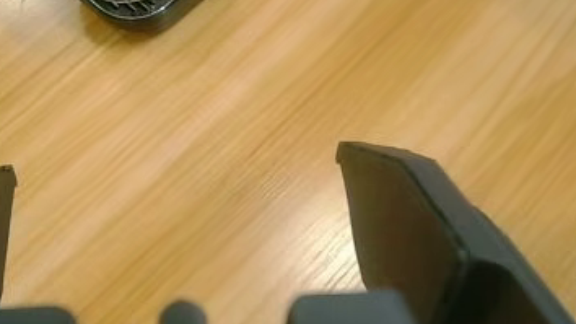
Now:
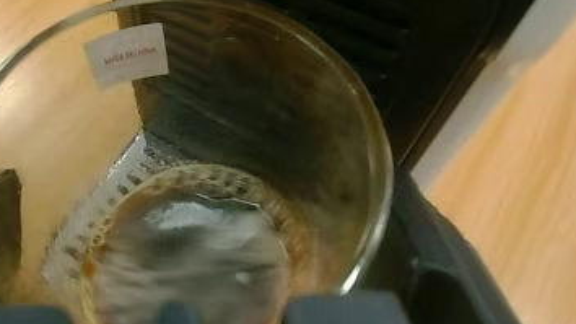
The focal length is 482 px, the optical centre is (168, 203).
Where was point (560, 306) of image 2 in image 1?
[319, 26]
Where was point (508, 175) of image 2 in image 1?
out of view
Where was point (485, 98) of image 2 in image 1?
out of view
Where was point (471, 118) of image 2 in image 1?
out of view
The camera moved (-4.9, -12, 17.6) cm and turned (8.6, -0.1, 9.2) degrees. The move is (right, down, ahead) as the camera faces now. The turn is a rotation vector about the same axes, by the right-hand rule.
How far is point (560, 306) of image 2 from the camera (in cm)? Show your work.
Match in image 1: (319, 26)
Lens distortion: small
Corrected for the turn = (319, 26) rotated by (-8.6, 0.1, -9.2) degrees = (290, 83)
Disparity in x = 290 - 560 = -270 px
Pixels from centre = 290 - 168 = 122 px
Depth = (focal length * move right - pixels from centre * move ahead) / disparity = (482 * (-4.9) - 122 * 17.6) / (-270) = (-2361.8 - 2147.2) / (-270) = -4509 / (-270) = 16.7 cm
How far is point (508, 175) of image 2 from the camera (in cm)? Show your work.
Match in image 1: out of view, so can't triangulate
Depth by eye ~ 18.8 cm
